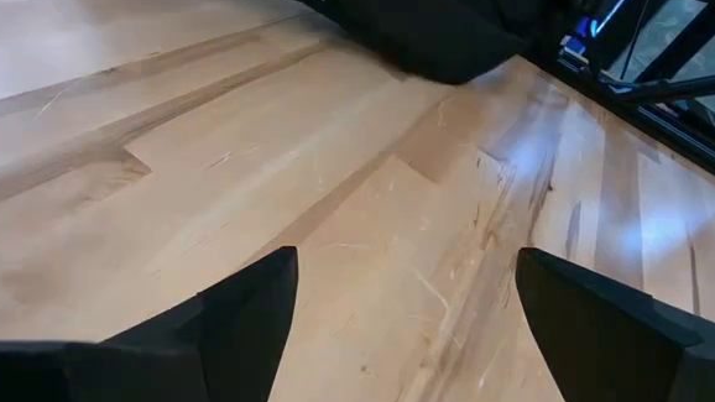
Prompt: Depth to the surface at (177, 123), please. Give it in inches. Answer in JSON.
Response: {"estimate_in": 10.2}

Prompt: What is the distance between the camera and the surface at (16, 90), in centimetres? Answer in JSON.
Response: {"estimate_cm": 23.3}

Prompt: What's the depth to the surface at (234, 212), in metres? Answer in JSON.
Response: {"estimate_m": 0.228}

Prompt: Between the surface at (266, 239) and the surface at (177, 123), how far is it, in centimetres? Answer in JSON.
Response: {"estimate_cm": 10.5}

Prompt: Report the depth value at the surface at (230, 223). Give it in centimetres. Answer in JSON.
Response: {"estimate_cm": 22.3}

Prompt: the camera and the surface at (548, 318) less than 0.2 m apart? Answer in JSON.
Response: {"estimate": true}

